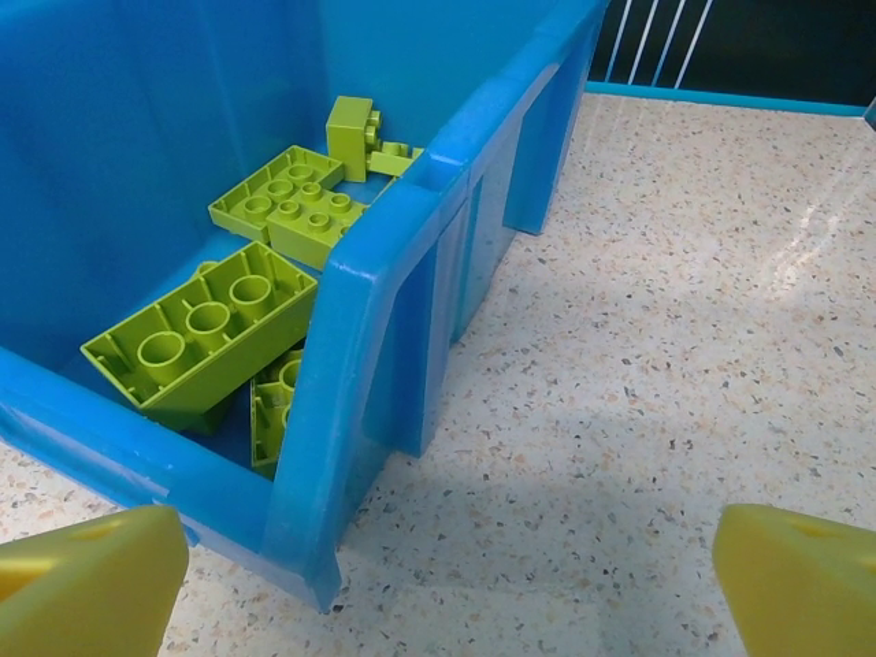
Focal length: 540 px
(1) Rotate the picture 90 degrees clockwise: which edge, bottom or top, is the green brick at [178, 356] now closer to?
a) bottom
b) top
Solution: b
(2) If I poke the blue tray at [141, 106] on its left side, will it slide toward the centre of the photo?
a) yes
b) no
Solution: a
